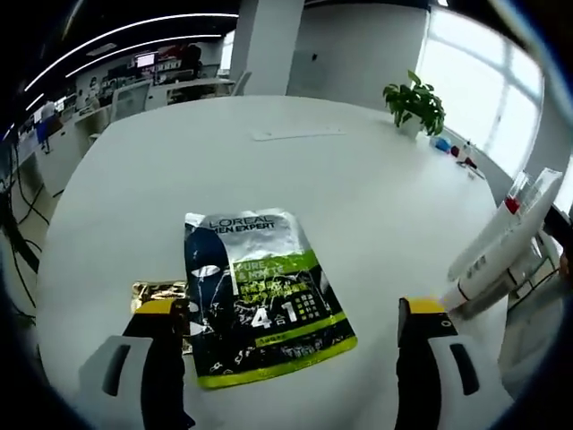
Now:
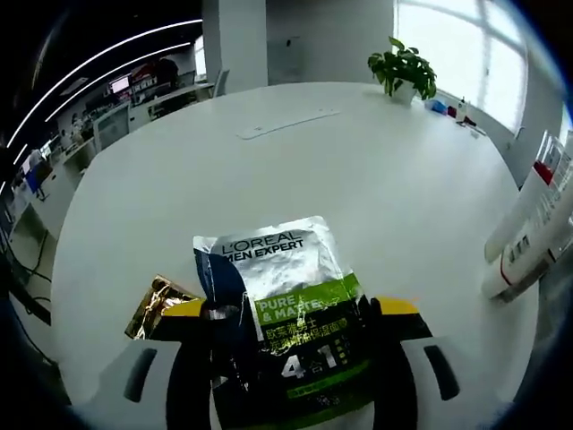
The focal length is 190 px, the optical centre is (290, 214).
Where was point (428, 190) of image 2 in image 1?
[410, 214]
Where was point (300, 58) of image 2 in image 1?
[322, 74]
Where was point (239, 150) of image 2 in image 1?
[248, 149]
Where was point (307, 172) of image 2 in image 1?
[303, 179]
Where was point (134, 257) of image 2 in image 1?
[137, 218]
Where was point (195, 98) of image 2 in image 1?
[214, 91]
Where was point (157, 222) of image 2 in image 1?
[163, 193]
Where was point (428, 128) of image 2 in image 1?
[427, 162]
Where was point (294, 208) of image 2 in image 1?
[285, 205]
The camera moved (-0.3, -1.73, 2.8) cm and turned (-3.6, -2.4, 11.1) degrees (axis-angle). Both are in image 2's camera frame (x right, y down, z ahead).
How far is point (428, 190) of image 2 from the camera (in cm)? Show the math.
In image 1: (410, 214)
Lens distortion: too large to triangulate
Depth by eye ≈ 20.7 cm
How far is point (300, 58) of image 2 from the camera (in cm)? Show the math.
In image 1: (322, 74)
Lens distortion: too large to triangulate
Depth by eye ≈ 230.4 cm
